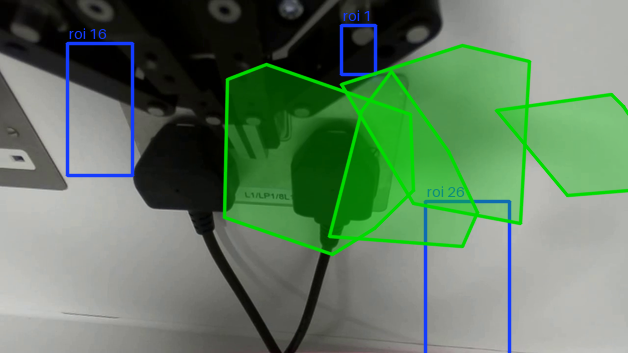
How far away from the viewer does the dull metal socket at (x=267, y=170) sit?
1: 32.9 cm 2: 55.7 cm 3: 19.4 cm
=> 3: 19.4 cm
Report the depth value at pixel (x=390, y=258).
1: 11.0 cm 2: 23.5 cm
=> 2: 23.5 cm
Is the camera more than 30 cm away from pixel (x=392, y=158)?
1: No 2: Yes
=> 1: No
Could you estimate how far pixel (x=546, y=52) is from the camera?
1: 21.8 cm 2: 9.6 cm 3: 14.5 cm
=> 3: 14.5 cm
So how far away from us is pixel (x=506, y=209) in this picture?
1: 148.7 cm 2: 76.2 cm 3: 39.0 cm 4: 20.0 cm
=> 4: 20.0 cm
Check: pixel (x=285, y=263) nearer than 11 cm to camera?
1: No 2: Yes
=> 1: No
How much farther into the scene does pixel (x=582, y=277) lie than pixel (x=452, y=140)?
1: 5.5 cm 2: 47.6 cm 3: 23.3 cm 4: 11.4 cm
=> 1: 5.5 cm
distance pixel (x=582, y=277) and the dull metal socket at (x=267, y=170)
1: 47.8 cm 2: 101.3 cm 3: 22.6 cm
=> 3: 22.6 cm
